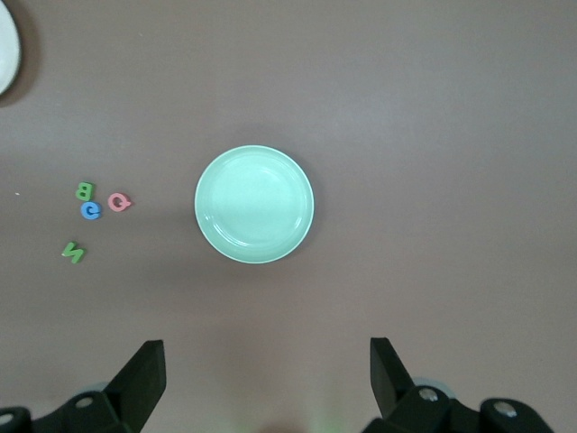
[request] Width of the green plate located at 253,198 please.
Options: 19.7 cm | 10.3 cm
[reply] 19.7 cm
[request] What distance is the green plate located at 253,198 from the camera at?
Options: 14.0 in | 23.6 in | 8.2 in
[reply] 23.6 in
